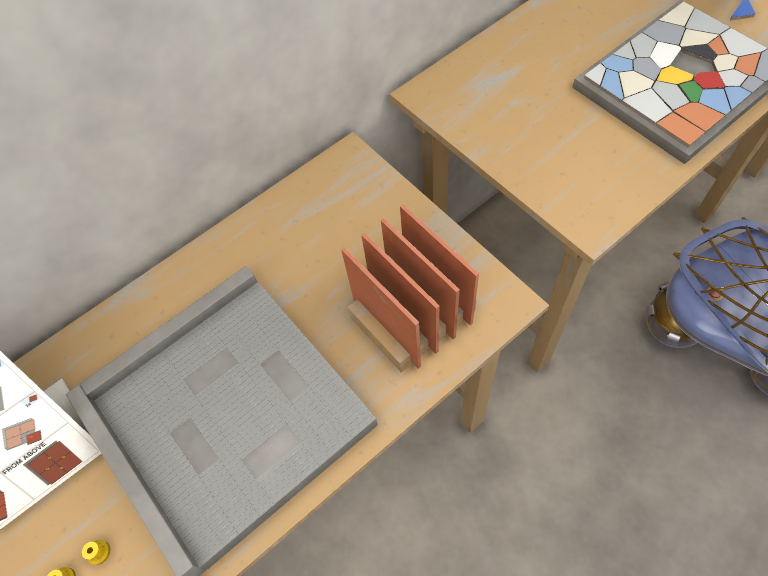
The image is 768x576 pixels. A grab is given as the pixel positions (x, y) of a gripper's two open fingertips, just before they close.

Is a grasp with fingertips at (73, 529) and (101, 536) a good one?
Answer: No

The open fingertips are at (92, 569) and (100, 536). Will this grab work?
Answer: Yes

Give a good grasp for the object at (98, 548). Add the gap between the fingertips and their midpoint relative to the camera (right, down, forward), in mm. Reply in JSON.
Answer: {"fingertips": [[93, 568], [104, 537]], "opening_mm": 51, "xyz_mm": [-497, 462, 1093]}

